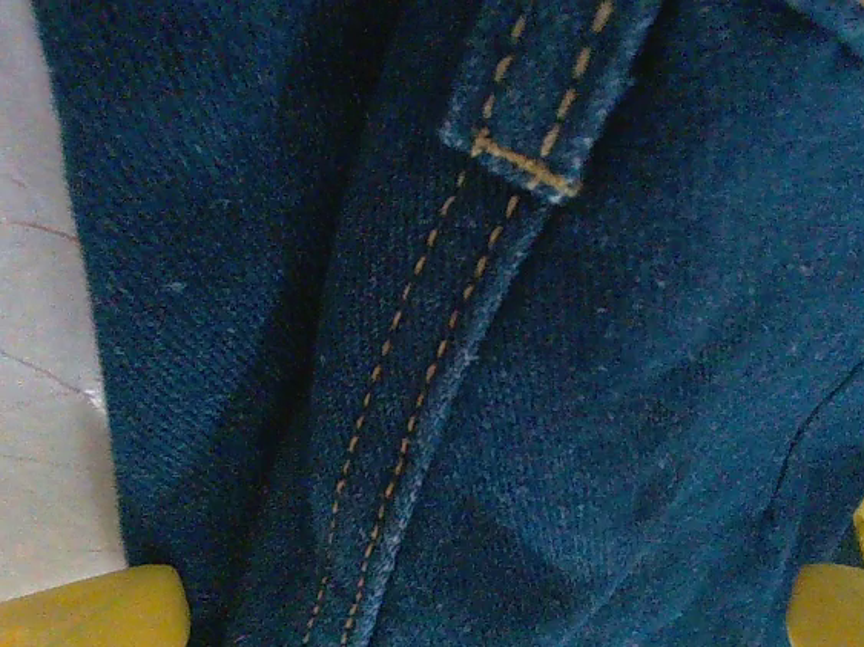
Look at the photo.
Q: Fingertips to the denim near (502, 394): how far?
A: 3.5 centimeters
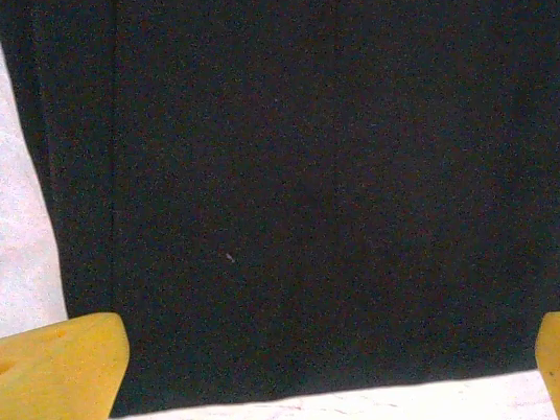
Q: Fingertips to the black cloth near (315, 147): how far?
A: 10.0 centimeters
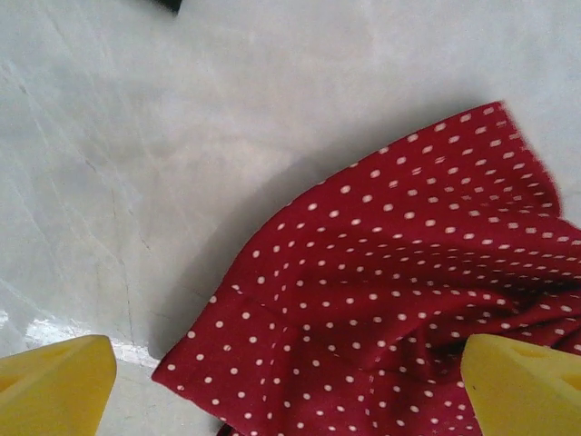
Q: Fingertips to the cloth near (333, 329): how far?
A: 9.2 centimeters
